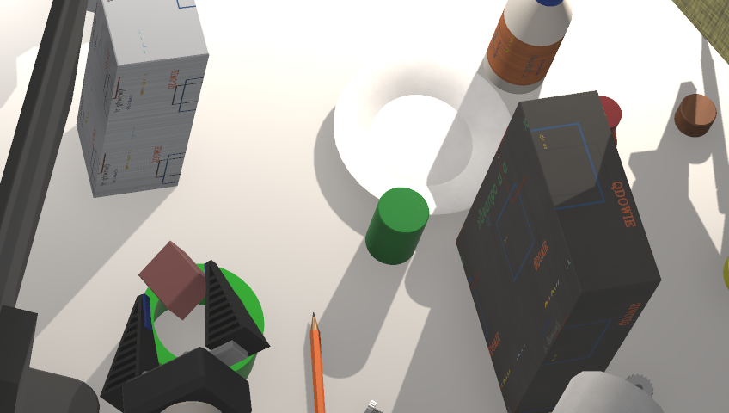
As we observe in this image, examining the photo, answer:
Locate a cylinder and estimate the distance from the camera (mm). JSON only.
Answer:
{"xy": [396, 225], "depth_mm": 2142}

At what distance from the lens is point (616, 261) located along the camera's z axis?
1.96 m

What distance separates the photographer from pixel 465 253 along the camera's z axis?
219.0 centimetres

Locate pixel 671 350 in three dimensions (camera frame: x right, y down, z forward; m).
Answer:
(0.258, 0.121, 2.200)

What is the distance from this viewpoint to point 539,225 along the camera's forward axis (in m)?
2.00

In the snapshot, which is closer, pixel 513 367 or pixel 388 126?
pixel 513 367

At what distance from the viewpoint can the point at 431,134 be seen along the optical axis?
225.2 centimetres

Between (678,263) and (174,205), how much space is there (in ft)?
1.42

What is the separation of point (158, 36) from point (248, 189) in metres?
0.24

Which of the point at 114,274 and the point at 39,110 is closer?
the point at 39,110

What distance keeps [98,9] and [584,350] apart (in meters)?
0.46

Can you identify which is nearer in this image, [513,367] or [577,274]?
[577,274]

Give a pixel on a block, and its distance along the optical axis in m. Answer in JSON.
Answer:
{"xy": [175, 280], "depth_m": 1.804}

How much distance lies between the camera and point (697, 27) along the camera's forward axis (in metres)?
2.78

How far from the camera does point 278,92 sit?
2250 mm

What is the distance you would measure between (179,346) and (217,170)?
167 millimetres

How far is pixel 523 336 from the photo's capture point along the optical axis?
6.815 feet

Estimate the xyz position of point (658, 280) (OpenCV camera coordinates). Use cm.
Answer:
(21.9, 5.5, 195.4)

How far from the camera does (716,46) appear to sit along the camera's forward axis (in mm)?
2768
